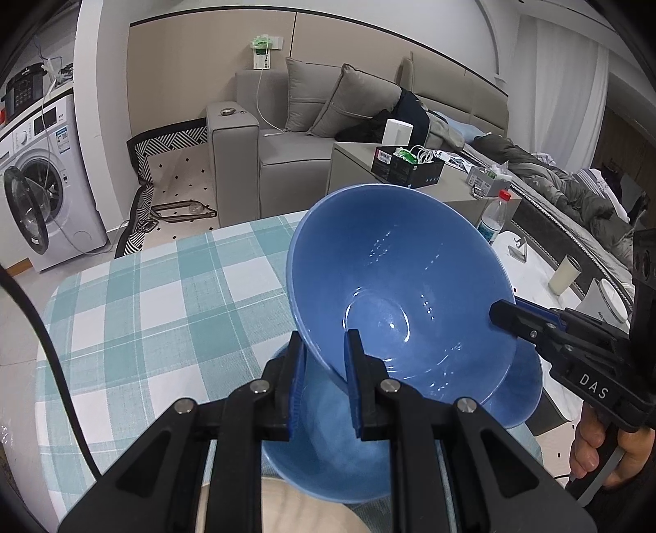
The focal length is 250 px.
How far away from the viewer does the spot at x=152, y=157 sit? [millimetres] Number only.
1221
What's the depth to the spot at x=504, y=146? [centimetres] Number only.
125.1
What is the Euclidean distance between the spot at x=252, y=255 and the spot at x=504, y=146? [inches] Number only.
70.9
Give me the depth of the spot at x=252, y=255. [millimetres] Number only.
419
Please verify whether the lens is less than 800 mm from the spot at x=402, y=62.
no
